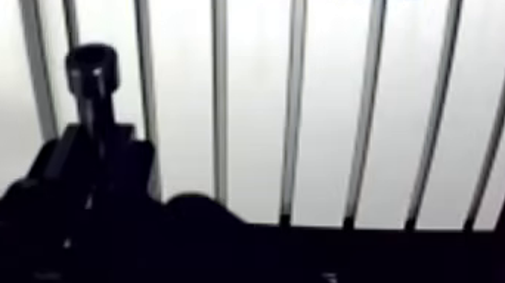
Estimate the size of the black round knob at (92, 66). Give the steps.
Real size: about 1.6 cm
Opposite edges: (92, 44), (92, 99)
Size in pixels = 99 - 44 = 55 px
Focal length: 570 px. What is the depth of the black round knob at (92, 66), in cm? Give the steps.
Distance = focal length * real size / size in pixels = 570 * 1.6 / 55 = 16.6 cm
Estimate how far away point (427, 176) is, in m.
0.390
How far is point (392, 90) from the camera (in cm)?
36.1
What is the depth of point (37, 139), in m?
0.410
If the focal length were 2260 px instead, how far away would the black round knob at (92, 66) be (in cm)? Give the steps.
Distance = focal length * real size / size in pixels = 2260 * 1.6 / 55 = 65.7 cm
